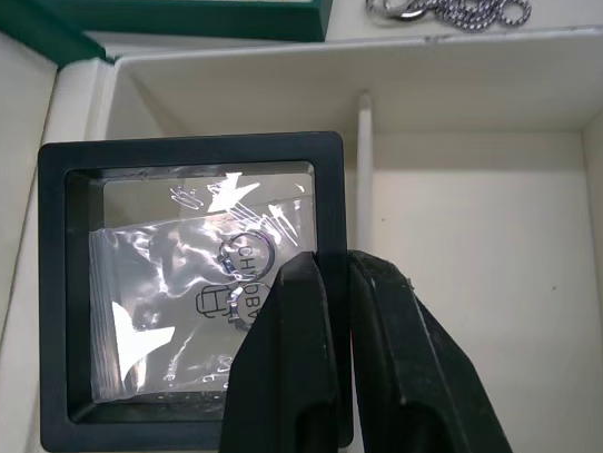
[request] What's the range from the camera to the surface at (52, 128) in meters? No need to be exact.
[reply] ~0.16 metres
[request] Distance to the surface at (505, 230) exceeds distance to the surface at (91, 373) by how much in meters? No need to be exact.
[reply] ~0.07 metres
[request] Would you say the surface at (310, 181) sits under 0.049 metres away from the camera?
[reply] nope
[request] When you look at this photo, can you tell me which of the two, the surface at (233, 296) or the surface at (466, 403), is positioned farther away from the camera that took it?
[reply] the surface at (233, 296)
